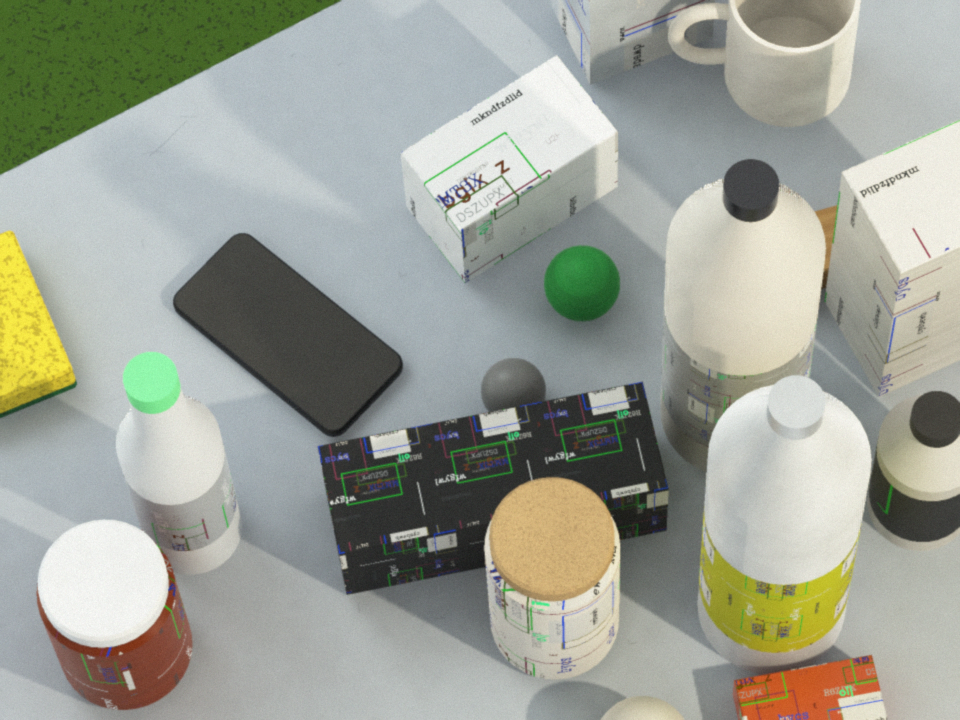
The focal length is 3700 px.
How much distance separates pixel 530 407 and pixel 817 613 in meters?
0.215

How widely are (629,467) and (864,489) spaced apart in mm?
219

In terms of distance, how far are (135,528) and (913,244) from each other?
471 mm

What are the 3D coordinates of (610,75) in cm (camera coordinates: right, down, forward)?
(8.3, -18.1, 235.4)

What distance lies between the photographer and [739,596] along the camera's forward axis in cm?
208.9

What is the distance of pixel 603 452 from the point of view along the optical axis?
2.177 m

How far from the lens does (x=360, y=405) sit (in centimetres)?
226.2

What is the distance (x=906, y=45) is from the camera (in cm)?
235.9

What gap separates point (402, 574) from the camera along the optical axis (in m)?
2.208

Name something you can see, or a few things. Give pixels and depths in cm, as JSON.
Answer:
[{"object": "jar", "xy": [553, 578], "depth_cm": 206.6}]

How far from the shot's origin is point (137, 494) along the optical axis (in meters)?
2.129

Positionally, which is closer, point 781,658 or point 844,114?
point 781,658

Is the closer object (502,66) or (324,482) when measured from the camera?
(324,482)

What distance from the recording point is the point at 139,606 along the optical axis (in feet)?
6.864

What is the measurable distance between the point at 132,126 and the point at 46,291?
12.5 cm

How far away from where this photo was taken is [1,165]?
309.6cm

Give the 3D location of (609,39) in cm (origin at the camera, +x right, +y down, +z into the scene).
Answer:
(8.1, -20.0, 230.9)
